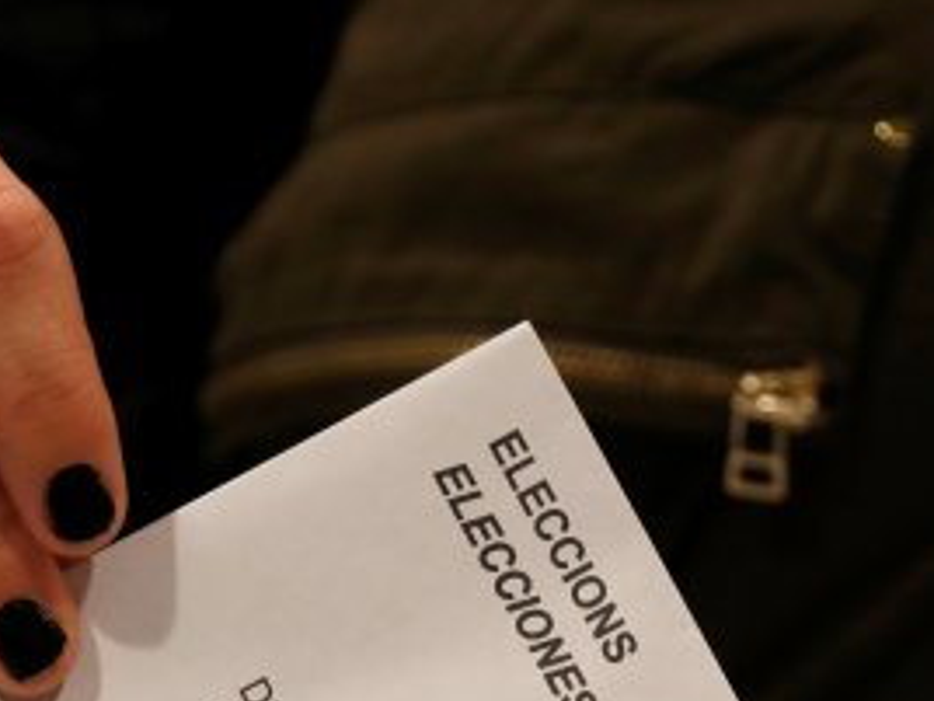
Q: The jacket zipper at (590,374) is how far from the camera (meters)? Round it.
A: 0.69 meters
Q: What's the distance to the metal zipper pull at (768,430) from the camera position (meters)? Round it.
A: 0.69 meters
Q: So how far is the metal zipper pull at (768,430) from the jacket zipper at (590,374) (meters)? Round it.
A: 0.03 meters
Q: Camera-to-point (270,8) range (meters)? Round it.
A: 0.76 meters
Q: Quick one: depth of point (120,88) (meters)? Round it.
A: 0.74 meters
